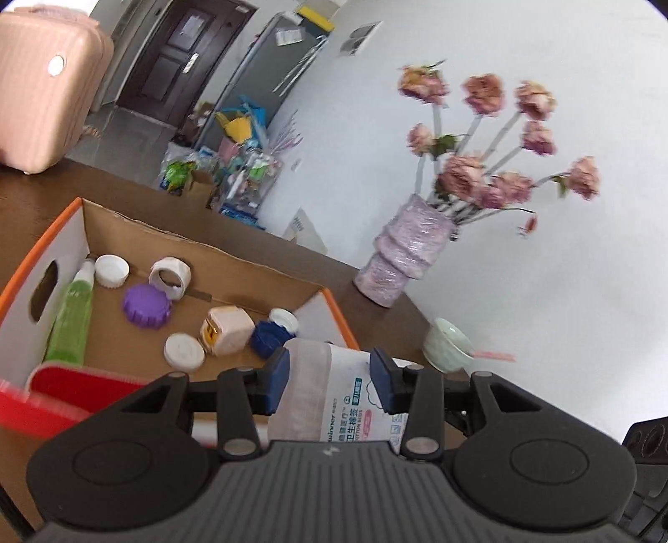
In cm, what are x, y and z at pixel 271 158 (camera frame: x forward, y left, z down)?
(189.5, 39.5, -78.0)

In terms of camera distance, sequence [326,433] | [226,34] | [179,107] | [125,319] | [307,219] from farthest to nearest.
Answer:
[179,107]
[226,34]
[307,219]
[125,319]
[326,433]

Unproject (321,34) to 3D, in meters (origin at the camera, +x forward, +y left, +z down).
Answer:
(2.278, 0.102, -2.302)

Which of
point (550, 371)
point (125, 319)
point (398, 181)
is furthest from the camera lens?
point (398, 181)

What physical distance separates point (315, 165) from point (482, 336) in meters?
1.304

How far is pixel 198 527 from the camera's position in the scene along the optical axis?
1.34 inches

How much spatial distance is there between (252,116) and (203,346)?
2.377 metres

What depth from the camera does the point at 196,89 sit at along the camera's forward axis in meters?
3.464

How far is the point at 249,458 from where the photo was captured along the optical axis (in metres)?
0.056

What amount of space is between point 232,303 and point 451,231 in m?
0.447

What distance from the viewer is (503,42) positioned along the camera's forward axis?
0.761 metres

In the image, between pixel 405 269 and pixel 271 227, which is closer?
pixel 405 269

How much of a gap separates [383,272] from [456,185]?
267 millimetres

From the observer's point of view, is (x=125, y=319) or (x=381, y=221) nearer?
(x=125, y=319)

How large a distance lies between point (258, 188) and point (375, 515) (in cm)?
213.3

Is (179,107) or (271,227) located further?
(179,107)

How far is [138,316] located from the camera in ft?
0.840

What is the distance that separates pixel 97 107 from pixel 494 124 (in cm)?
395.5

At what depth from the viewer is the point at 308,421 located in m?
0.138

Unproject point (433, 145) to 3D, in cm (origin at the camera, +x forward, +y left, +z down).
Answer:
(48.3, -17.5, -23.1)

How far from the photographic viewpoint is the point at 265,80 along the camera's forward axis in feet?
7.874

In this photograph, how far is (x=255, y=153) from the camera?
5.983 feet

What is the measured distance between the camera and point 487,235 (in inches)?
28.05
